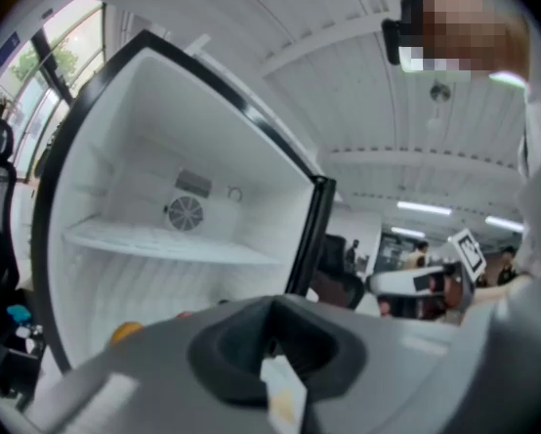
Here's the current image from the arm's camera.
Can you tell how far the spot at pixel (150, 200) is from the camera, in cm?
Close to 26.2 centimeters.

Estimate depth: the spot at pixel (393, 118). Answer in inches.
That's 54.8 inches.

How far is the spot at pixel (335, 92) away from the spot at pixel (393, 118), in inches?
They're about 32.9 inches apart.

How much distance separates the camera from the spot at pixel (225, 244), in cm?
34.5 centimeters or so.

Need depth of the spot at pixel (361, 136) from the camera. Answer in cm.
Looks like 195.8 centimeters.

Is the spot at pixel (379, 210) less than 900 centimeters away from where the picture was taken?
yes

